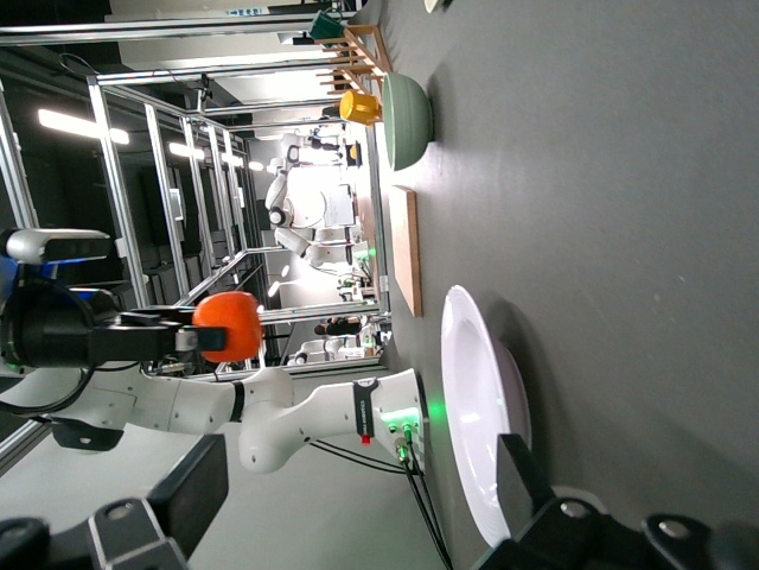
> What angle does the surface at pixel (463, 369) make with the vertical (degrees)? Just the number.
53
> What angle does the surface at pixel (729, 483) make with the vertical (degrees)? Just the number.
90
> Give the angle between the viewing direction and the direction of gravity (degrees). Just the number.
86
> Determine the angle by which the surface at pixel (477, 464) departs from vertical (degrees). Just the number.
57
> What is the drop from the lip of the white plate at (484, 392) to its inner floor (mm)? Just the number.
30
